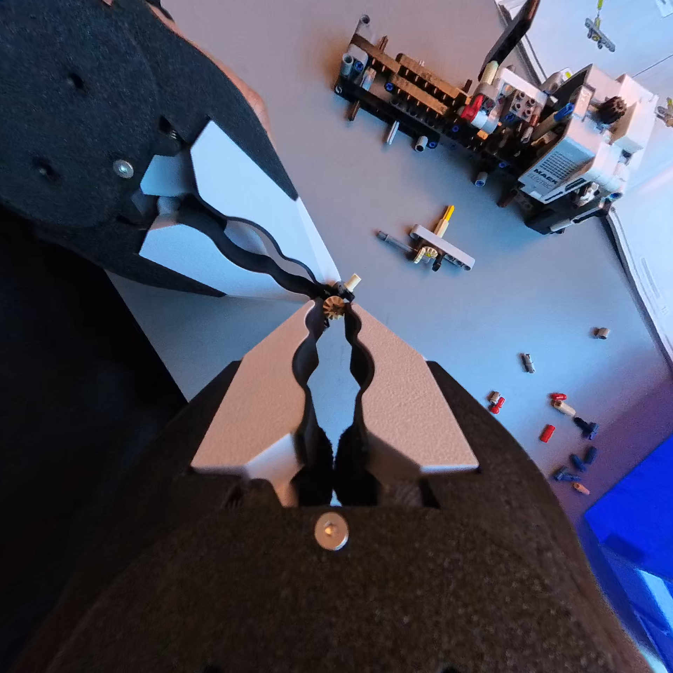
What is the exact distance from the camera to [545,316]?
9.52 inches

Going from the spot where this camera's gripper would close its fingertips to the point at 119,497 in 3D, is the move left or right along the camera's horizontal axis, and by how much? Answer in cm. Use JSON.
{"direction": "left", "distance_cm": 4.5}

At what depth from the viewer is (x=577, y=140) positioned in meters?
0.171

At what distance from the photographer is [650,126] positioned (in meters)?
0.173

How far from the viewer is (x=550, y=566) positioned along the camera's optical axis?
0.159 ft

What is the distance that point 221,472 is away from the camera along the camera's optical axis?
63mm

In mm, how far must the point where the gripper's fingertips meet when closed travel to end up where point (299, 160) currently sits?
127

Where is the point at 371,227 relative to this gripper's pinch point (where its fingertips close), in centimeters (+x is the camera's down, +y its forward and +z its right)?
(-6.8, 6.3, 2.8)

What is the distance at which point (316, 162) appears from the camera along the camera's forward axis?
0.207 meters

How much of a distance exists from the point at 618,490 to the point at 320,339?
294 mm

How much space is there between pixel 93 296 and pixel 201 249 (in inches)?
4.35

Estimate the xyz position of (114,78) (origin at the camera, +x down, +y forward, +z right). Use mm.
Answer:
(-78, 85, -67)

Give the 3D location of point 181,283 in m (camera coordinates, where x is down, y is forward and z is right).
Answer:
(-0.026, 0.135, -0.074)

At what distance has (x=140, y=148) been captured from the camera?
0.097 metres

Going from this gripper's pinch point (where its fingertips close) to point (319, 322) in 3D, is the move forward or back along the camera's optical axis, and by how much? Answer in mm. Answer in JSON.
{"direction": "back", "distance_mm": 19}

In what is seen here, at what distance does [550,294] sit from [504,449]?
0.772 feet

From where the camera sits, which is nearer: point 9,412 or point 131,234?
point 131,234

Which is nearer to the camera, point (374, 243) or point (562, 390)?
point (374, 243)

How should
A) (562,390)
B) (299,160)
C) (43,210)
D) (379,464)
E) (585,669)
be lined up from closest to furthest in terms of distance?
(585,669), (379,464), (43,210), (299,160), (562,390)

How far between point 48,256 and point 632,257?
0.450 metres

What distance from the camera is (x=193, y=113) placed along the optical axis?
97mm

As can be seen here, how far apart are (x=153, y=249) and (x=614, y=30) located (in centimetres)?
42.0

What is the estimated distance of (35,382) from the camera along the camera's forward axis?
0.162 metres

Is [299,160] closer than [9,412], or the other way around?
[9,412]

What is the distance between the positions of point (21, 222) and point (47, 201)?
0.381 feet

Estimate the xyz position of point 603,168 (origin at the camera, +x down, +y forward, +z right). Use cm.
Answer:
(-10.4, 17.4, 16.4)

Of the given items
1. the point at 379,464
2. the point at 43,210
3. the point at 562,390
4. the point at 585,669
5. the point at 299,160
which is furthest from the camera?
the point at 562,390
